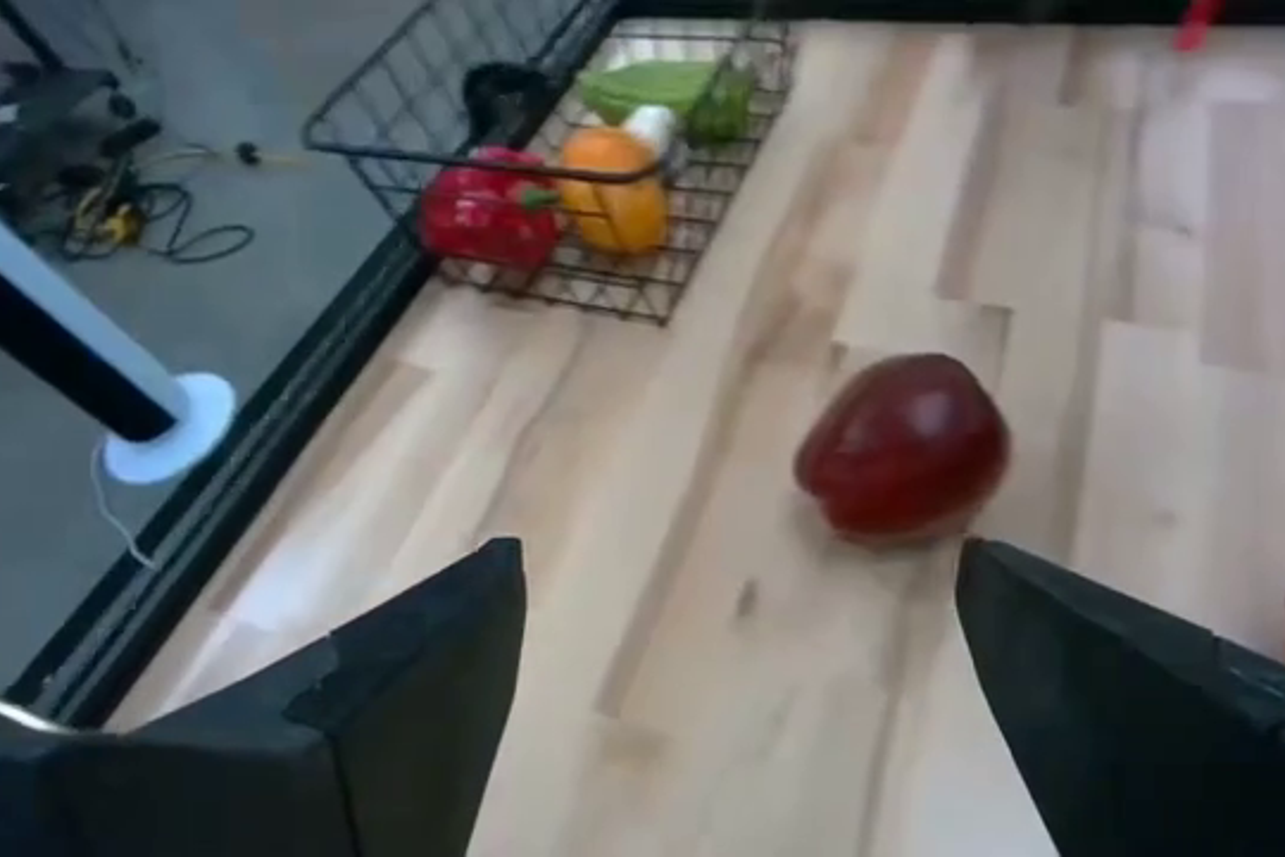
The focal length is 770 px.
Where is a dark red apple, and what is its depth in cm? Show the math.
Position in the image: (903, 448)
Endpoints: (834, 527), (977, 384)
Apparent size = √((977 - 834)² + (527 - 384)²) = 202 px
Physical size ≈ 8.0 cm
Distance from the camera = focal length × physical size / apparent size = 770 × 8.0 / 202 = 30.5 cm
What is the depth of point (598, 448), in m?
0.41
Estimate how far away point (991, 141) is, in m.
0.49
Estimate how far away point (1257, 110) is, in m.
0.46
